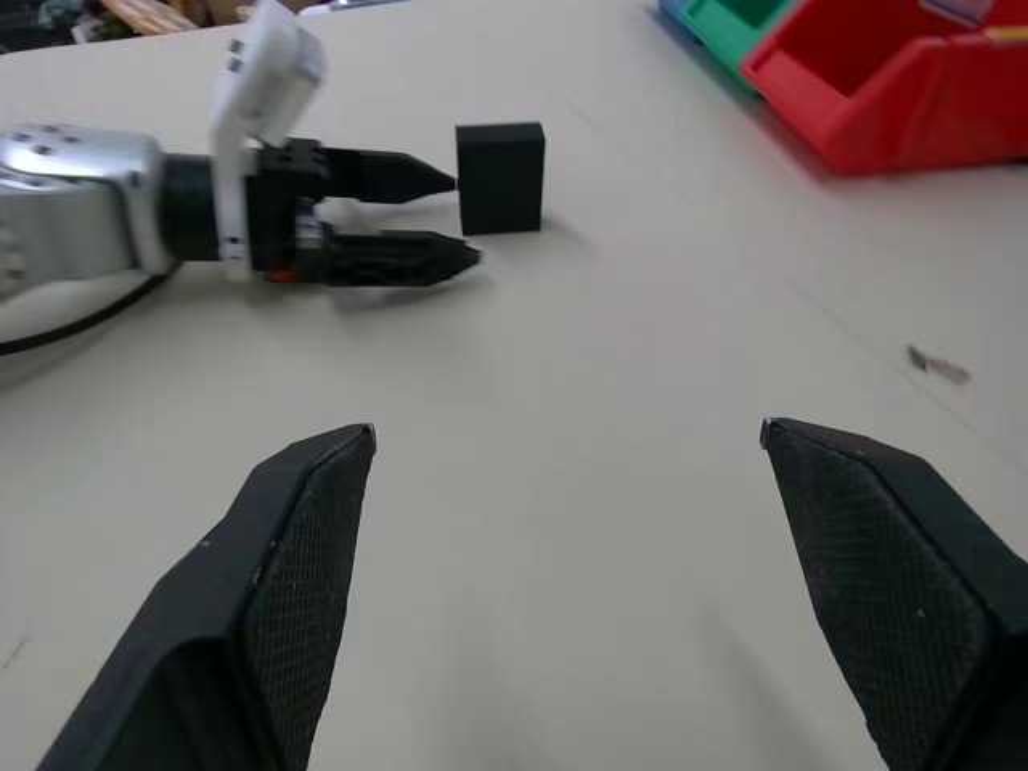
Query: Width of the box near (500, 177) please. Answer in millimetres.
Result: 44 mm
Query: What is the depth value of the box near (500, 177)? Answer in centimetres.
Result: 32.5 cm
